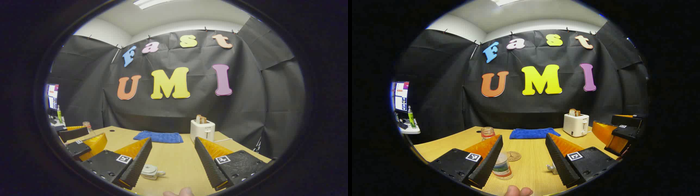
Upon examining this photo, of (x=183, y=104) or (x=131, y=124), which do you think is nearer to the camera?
(x=183, y=104)

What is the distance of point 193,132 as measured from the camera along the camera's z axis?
1.799ft

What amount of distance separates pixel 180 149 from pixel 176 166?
18.2 cm

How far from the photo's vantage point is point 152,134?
702 millimetres

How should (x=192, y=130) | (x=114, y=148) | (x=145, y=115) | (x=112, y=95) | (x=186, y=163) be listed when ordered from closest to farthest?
1. (x=186, y=163)
2. (x=114, y=148)
3. (x=192, y=130)
4. (x=145, y=115)
5. (x=112, y=95)

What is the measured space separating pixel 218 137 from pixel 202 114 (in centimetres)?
26.5

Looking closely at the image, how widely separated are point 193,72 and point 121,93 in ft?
2.729

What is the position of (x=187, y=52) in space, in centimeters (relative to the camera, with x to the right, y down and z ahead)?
(14.6, -61.1, 74.7)

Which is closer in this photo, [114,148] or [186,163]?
[186,163]

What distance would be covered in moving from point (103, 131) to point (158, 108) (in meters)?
0.638

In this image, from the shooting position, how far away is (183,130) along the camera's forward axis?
0.755 m

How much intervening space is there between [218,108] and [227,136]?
0.303 m

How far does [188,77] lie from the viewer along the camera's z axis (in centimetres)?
72.5

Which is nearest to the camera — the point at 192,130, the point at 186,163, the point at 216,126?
the point at 186,163

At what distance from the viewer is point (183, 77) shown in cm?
73.7

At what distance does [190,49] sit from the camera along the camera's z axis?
0.735 metres

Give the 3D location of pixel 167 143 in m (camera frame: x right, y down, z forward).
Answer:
(-0.036, 0.287, 0.577)

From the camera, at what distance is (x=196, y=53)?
2.357ft

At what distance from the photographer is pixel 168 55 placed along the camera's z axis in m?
0.806

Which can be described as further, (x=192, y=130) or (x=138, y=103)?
(x=138, y=103)

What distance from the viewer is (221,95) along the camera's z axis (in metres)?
0.646

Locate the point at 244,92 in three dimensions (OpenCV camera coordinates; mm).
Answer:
(634, -142, 586)

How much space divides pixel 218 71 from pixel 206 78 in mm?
128
